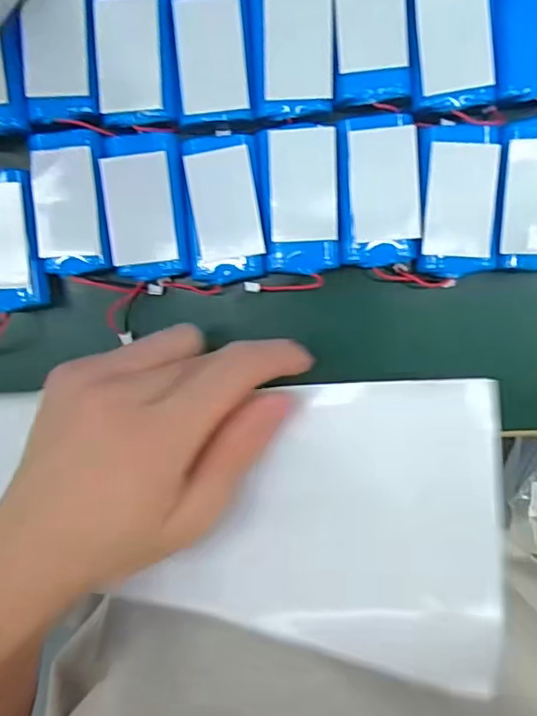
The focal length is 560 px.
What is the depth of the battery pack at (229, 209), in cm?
26.4
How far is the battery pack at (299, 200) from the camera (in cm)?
26.3
